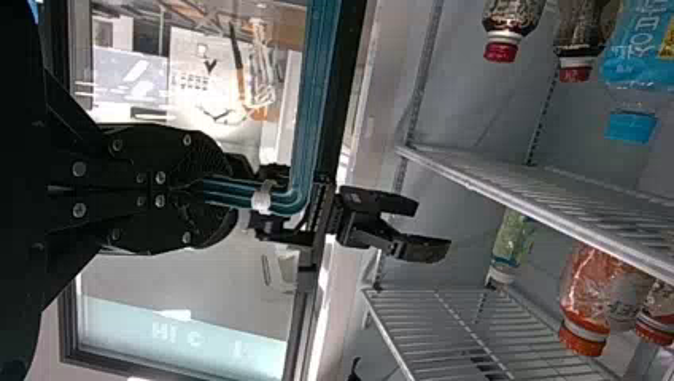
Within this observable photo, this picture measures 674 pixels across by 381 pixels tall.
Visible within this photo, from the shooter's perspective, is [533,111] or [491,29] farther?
[533,111]

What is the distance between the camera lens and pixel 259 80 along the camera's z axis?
2.104 ft

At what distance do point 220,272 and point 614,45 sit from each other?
728mm

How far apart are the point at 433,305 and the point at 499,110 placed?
426 mm

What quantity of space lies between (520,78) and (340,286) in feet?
1.70

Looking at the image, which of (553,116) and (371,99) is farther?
(553,116)

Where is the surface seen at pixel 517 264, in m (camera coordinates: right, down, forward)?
(0.292, 0.122, 0.555)

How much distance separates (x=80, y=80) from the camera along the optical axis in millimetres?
617

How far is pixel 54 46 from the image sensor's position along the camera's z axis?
61.2 centimetres

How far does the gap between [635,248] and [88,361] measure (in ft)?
3.32

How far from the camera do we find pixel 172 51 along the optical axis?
24.19 inches

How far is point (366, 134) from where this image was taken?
1.906ft

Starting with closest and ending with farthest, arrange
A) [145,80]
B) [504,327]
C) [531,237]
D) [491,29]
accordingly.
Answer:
[491,29], [531,237], [145,80], [504,327]

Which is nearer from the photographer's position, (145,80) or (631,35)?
(631,35)

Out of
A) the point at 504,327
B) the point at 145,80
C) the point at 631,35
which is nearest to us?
the point at 631,35

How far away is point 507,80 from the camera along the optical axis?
631 millimetres

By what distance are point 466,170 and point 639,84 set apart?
0.667 feet

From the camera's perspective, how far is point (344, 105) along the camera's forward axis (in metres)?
0.58

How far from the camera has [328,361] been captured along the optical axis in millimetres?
711

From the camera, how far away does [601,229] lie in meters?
0.25

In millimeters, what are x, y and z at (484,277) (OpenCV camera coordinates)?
(326, 196, 763)

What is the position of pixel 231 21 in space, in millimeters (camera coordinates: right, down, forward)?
(-187, -296, 605)

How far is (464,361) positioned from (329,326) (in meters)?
0.36
